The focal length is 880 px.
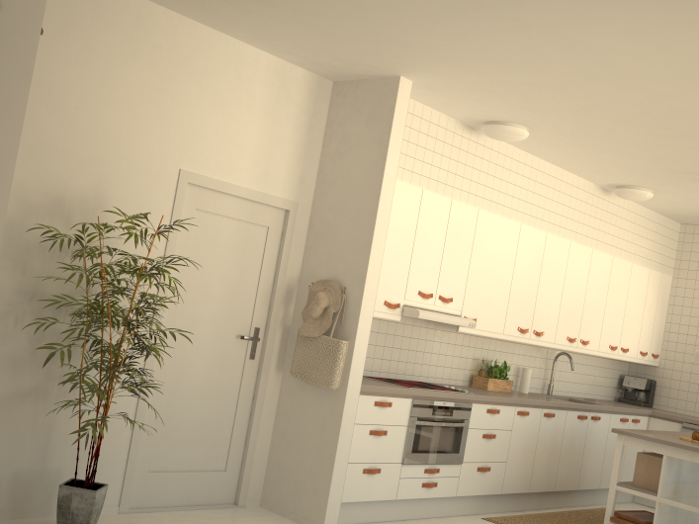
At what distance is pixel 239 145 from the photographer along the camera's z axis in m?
5.46

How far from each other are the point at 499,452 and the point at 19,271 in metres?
3.93

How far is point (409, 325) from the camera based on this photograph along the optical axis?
22.2 feet

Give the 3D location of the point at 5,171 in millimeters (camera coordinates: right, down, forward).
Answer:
(-1038, -273, 2652)

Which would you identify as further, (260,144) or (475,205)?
(475,205)

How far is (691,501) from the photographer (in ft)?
21.5

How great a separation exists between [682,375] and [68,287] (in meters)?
6.63

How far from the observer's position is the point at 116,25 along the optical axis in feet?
15.7

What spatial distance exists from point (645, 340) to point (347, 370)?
15.0ft

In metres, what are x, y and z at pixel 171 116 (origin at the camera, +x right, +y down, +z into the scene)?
(-1.03, -0.84, 5.09)

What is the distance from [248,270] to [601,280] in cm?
392

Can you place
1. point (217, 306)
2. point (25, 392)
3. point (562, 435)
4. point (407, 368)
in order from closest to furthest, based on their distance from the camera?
1. point (25, 392)
2. point (217, 306)
3. point (407, 368)
4. point (562, 435)

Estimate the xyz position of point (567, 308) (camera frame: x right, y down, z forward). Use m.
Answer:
(1.94, 0.42, 7.78)

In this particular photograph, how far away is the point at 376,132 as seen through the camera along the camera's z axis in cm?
563

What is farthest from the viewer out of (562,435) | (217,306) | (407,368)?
(562,435)

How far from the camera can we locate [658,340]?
30.0 feet

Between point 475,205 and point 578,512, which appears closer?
point 475,205

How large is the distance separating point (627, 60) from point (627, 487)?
3.24 metres

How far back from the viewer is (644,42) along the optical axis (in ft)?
14.0

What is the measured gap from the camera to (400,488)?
235 inches

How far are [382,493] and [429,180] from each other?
7.25 feet

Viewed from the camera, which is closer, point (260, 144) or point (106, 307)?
point (106, 307)

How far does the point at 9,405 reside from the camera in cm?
453
